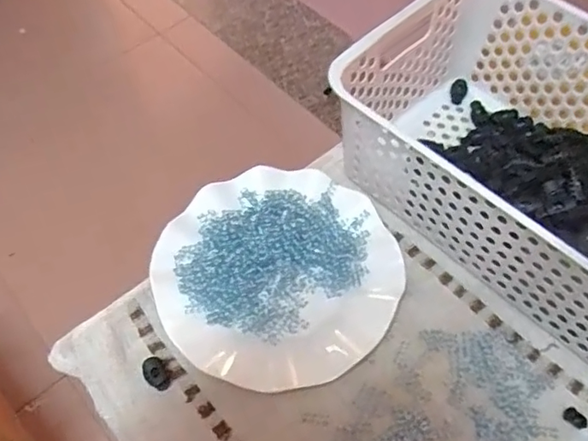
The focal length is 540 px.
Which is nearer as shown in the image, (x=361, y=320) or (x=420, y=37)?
(x=361, y=320)

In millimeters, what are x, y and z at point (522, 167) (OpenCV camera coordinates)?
(200, -47, 469)

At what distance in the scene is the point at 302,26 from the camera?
132.7 cm

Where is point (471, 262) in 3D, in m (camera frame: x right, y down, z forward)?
(0.138, 0.033, 0.419)

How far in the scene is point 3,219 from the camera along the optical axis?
1.750 m

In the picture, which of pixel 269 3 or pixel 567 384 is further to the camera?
pixel 269 3

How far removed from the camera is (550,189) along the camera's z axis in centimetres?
42.1

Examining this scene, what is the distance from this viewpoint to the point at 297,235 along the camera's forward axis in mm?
422

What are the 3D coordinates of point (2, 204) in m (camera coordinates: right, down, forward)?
(-0.945, -0.051, 1.745)

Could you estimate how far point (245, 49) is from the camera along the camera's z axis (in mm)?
1303

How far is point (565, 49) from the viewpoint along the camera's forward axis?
1.486ft

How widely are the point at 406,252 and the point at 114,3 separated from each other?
118.4 cm

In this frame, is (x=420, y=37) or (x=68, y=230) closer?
(x=420, y=37)

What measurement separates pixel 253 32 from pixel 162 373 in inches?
43.58

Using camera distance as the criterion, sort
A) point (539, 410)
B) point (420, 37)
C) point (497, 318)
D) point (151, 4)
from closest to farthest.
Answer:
point (539, 410) → point (497, 318) → point (420, 37) → point (151, 4)

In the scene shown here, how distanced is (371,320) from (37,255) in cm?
168.8

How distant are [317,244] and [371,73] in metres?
0.145

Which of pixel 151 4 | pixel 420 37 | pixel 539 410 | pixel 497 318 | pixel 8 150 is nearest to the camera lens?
pixel 539 410

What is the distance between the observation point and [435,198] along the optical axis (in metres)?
0.394

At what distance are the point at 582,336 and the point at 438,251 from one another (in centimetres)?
12.2

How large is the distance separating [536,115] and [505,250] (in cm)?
20.0

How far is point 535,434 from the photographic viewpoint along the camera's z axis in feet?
1.199

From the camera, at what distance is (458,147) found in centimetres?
48.8
